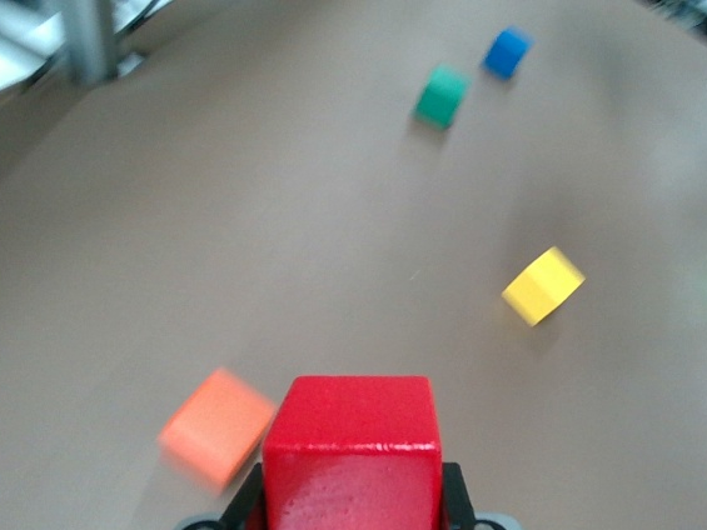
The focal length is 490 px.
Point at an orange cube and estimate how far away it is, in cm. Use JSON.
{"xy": [213, 434], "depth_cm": 30.3}
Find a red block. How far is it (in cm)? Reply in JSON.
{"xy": [352, 459], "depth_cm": 13.3}
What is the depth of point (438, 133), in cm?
63.1
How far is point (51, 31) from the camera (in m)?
0.45
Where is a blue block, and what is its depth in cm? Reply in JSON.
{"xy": [513, 43], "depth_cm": 72.3}
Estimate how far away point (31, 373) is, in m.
0.32
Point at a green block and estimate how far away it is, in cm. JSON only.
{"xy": [447, 86], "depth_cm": 58.8}
